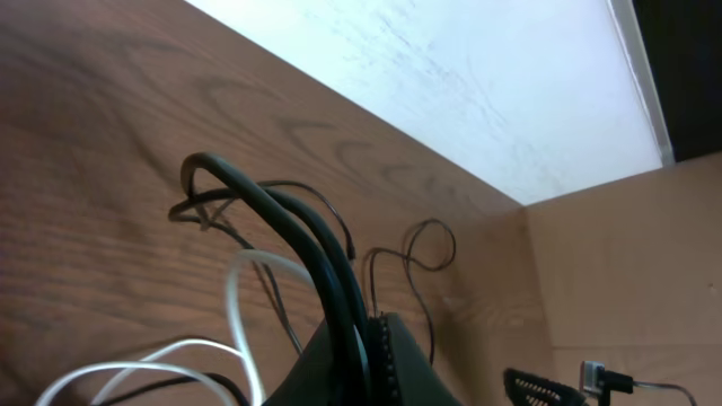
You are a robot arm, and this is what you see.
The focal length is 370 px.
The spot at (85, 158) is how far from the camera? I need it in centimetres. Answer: About 30.1 cm
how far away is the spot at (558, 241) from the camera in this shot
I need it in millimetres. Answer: About 1034 mm
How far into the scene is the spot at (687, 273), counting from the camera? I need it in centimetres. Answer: About 83.2 cm
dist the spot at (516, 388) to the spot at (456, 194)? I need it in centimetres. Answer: About 41.6 cm
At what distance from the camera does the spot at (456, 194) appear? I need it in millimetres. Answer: About 800 mm
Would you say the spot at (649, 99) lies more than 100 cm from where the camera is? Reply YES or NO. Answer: NO
